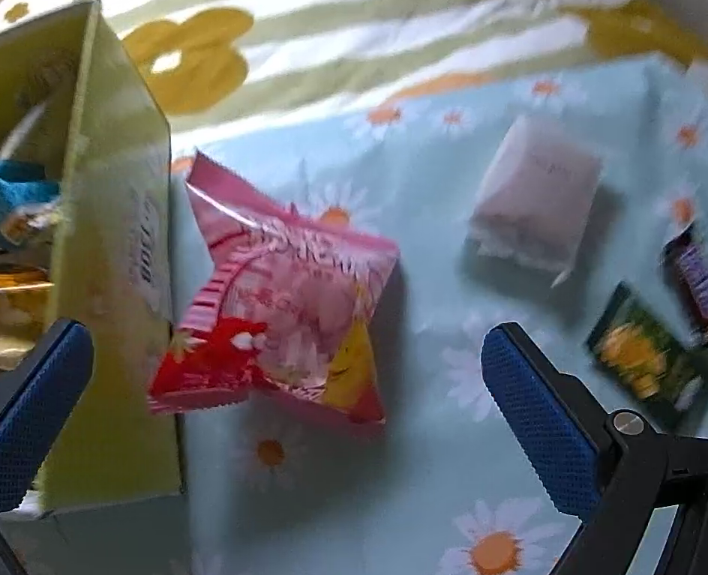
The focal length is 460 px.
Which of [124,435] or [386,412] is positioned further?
[386,412]

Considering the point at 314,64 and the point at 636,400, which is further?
the point at 314,64

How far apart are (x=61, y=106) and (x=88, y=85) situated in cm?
7.1

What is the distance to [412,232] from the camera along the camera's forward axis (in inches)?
10.63

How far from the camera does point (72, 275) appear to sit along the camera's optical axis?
14.1cm

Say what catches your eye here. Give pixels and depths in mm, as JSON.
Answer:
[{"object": "pale wrapped cake", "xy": [538, 199], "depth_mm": 237}, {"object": "pink snack bag", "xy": [283, 304], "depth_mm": 180}, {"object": "yellow-green open box", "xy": [110, 199], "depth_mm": 178}, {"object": "green packet", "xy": [650, 357], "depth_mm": 222}]

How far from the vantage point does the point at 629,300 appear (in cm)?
23.9

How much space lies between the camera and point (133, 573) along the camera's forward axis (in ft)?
0.66

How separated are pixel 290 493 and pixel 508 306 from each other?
6.04 inches

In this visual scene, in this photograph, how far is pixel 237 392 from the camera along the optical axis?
184 millimetres

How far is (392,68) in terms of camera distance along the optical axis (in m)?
0.56

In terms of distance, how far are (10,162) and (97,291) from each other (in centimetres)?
11.6

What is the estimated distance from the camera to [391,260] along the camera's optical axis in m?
0.24

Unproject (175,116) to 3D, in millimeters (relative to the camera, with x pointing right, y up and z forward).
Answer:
(-241, 227, 555)

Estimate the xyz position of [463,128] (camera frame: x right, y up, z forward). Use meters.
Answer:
(0.078, 0.106, 0.298)

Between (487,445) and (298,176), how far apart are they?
0.20 m

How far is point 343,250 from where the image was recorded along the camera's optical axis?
0.21 meters

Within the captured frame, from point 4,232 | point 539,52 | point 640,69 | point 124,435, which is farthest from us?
point 539,52
